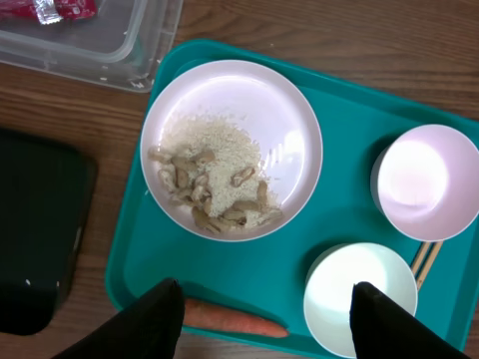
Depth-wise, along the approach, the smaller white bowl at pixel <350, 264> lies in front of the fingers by 212 mm.
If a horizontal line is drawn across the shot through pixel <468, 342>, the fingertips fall above it.
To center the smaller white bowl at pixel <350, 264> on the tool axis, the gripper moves 92 mm to the right and 170 mm down.
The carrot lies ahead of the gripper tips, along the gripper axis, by 165 mm.
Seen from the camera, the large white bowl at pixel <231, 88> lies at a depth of 342 mm.
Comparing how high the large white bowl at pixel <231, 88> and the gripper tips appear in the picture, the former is higher.
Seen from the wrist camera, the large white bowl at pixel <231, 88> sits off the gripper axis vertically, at 9 mm up.
